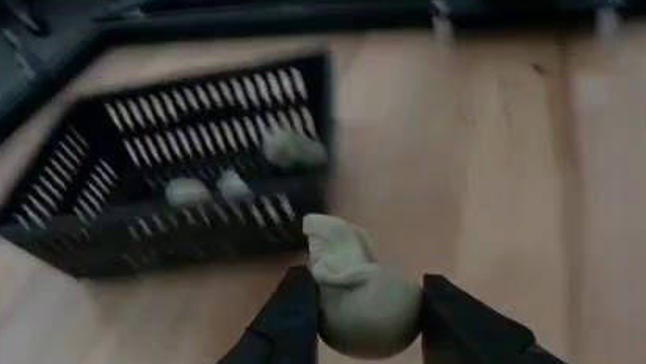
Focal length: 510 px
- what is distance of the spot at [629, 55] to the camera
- 30.1 cm
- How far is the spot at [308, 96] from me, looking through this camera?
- 28.8 cm
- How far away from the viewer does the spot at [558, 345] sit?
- 17.8 cm
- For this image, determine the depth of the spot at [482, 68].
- 32.7 cm
